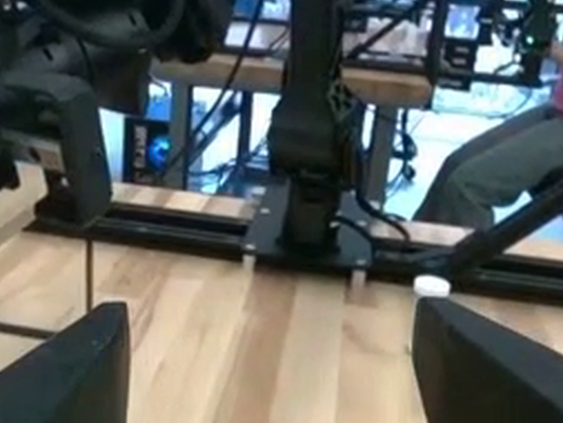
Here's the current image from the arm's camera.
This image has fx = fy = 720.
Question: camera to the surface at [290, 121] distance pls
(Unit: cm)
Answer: About 67.1 centimeters from the camera.

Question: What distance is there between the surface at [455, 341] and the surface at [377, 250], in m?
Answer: Estimated: 0.655 meters.

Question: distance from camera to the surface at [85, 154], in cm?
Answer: Its depth is about 25.4 centimeters.

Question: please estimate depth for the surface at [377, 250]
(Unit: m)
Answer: The surface at [377, 250] sits about 0.745 meters away.

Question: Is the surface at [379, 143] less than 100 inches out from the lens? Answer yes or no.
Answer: Yes

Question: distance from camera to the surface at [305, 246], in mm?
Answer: About 726 millimeters.

